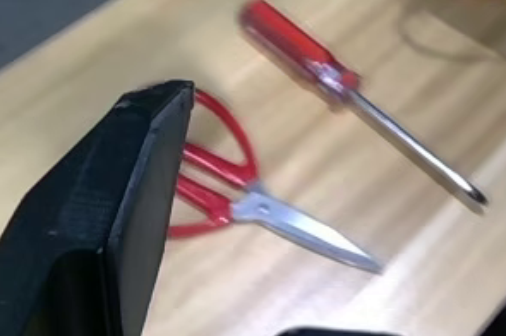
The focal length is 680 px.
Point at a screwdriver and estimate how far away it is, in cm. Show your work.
Pixel: (268, 28)
Edges: (243, 9), (487, 201)
Size in pixels = sqrt((487 - 243)^2 + (201 - 9)^2) = 310 px
True size ≈ 18.4 cm
Distance = focal length * true size / size in pixels = 680 * 18.4 / 310 = 40.4 cm
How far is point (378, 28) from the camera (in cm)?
42.0
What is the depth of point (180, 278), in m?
0.34
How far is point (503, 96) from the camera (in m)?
0.39
